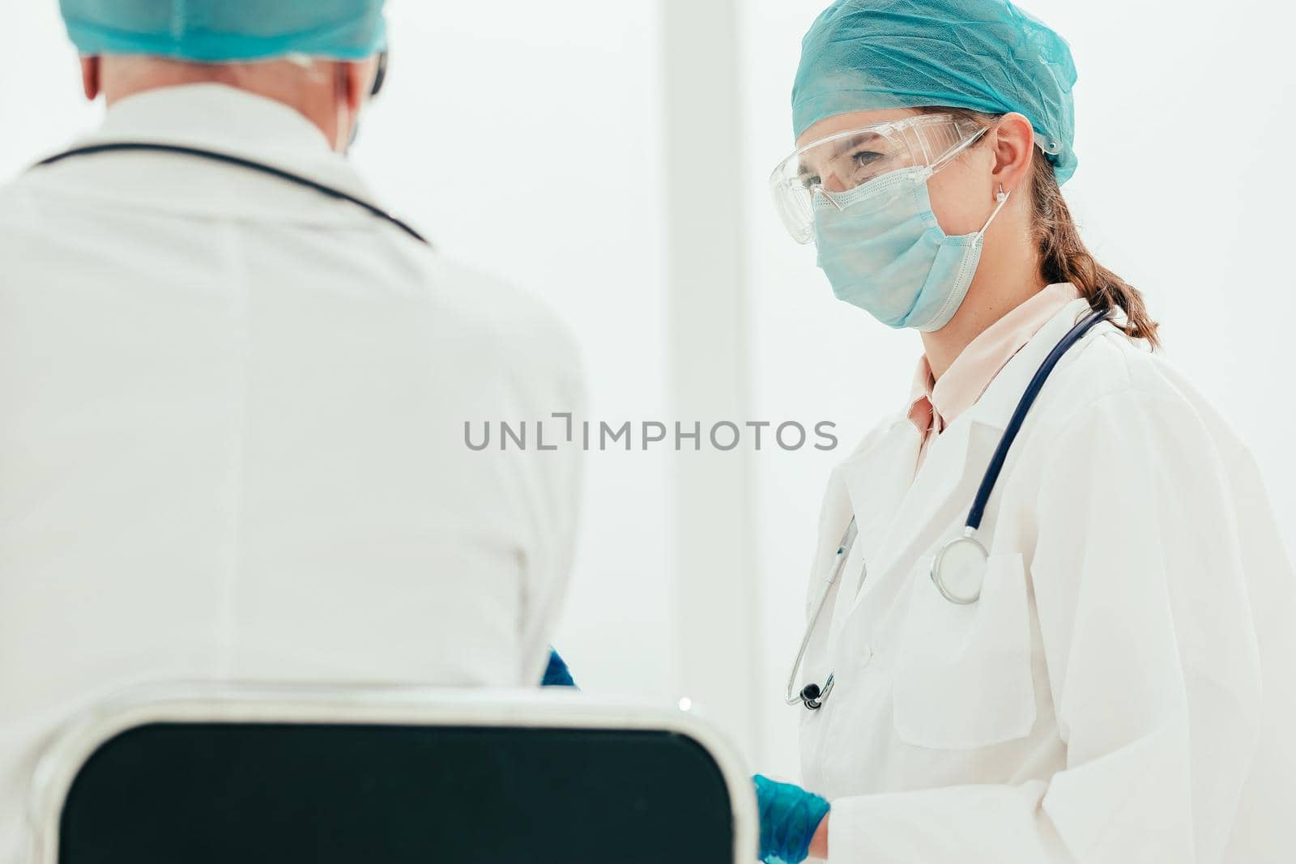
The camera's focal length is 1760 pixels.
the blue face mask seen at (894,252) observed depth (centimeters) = 133
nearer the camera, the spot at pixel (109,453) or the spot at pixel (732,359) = spot at pixel (109,453)
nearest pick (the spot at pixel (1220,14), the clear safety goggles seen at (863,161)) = clear safety goggles seen at (863,161)
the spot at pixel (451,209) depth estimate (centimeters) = 195
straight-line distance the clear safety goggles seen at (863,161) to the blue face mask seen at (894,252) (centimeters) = 8
